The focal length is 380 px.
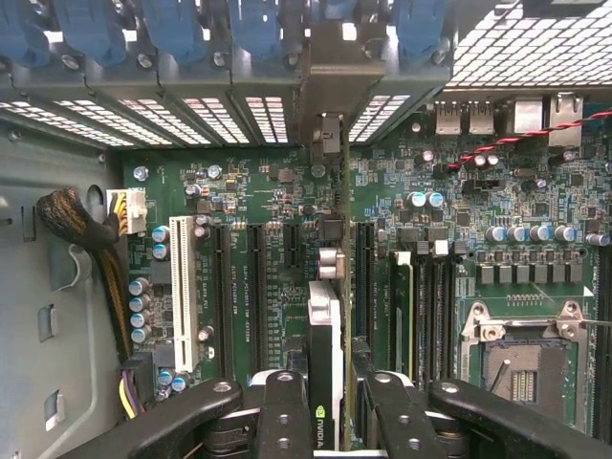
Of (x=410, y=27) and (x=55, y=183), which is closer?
(x=410, y=27)

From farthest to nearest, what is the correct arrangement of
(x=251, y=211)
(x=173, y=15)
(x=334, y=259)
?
(x=251, y=211) > (x=334, y=259) > (x=173, y=15)

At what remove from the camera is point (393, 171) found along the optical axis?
0.705 ft

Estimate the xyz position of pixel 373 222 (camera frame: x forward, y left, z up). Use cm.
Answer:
(21.5, -3.9, 0.7)

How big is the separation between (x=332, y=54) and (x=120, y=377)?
21.0 cm

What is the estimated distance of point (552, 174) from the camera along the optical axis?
0.22 meters

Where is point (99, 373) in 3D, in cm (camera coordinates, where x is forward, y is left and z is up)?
(19.7, 10.8, -7.4)

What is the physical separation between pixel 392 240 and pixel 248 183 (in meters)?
0.09

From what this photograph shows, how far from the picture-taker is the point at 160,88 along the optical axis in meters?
0.11

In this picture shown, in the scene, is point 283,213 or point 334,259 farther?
point 283,213

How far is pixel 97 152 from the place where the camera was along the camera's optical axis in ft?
0.65

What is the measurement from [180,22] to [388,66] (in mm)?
55

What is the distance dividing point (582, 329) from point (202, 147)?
24.6 centimetres

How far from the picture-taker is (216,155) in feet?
0.70

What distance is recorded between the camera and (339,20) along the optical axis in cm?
9.8

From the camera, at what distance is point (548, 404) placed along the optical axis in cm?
22.3

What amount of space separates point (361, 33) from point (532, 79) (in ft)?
0.36

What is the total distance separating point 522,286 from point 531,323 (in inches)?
0.86

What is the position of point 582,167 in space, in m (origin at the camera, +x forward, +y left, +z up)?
(0.217, -0.162, 0.039)

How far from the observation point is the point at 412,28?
9.1 centimetres

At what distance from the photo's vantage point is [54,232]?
148mm

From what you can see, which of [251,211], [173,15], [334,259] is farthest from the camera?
[251,211]
